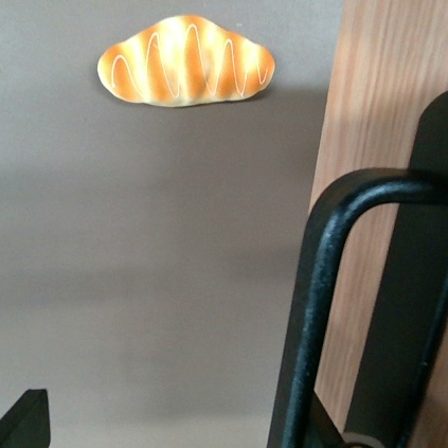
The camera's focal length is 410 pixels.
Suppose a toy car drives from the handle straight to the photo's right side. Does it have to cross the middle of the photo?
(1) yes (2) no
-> (2)
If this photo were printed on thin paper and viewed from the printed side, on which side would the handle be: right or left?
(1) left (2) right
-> (2)
